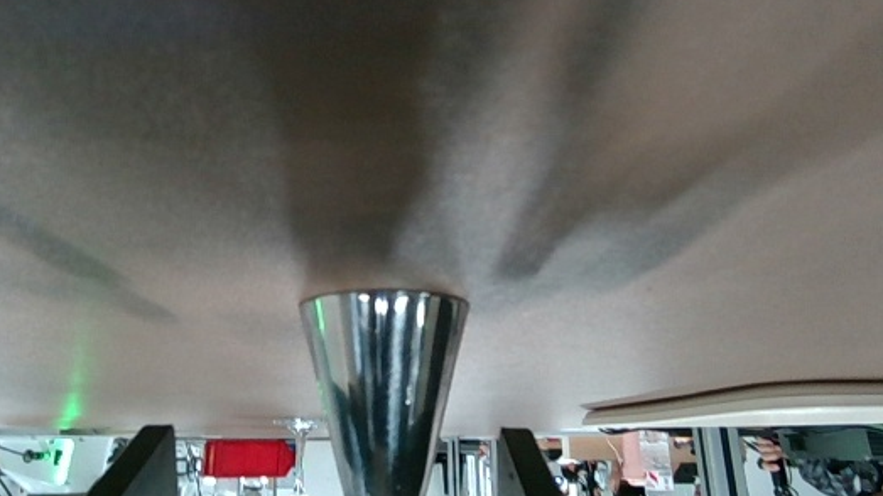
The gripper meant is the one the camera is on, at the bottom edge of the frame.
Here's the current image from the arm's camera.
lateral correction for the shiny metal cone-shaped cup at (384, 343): right
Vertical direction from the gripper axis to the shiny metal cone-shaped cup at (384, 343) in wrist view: up
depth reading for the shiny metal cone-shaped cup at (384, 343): 139 mm
